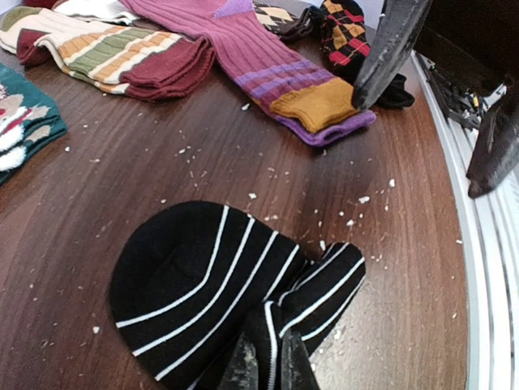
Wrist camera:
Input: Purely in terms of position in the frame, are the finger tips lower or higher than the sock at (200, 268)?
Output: lower
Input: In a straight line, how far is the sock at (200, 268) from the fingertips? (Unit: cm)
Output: 4.3
